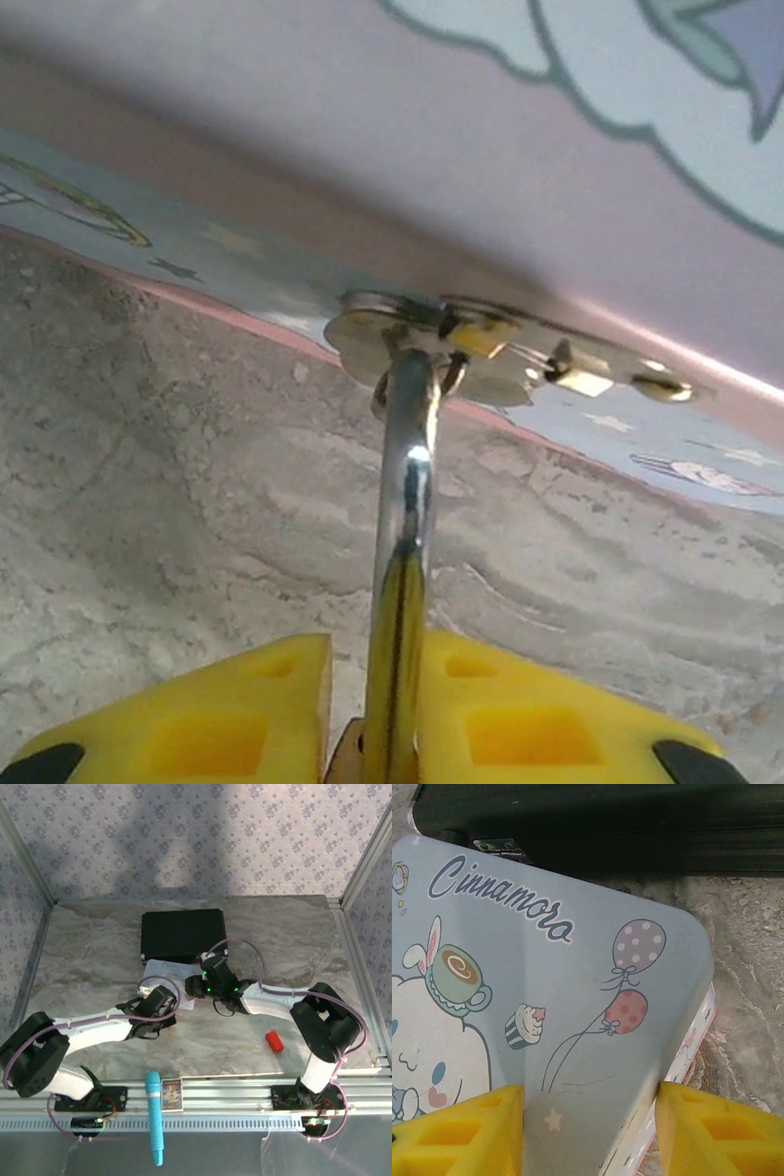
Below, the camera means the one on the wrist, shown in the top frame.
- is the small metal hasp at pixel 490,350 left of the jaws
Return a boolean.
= false
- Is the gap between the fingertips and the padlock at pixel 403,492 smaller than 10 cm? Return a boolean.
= true
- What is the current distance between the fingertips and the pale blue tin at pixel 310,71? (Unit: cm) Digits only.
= 7.6
